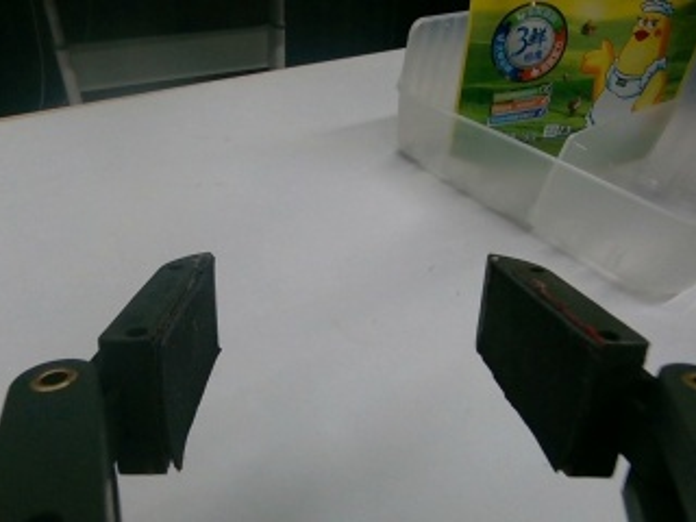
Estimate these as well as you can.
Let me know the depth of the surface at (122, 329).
69 millimeters.
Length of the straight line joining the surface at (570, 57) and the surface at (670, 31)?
58 millimeters.
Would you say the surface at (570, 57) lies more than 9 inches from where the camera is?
Yes.
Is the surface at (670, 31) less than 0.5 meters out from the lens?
Yes.
